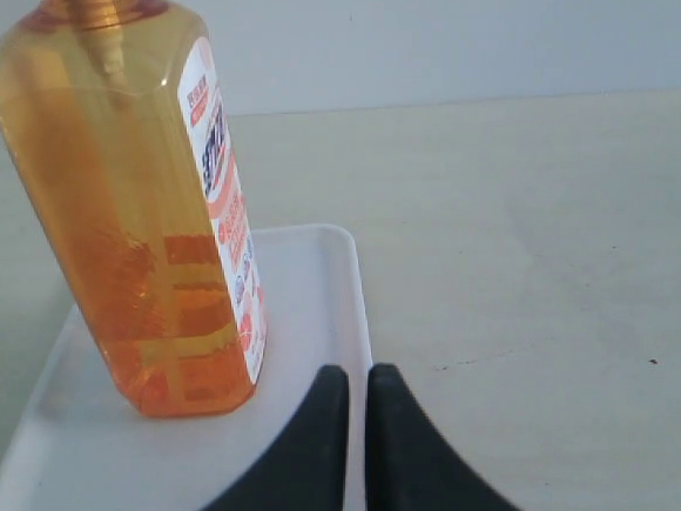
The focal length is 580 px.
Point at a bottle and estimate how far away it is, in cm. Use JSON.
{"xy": [108, 111], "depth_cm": 22.5}
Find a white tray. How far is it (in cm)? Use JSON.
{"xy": [95, 479], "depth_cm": 30.5}
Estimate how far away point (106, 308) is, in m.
0.28
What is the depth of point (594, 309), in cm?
39.0
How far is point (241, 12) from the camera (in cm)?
61.9
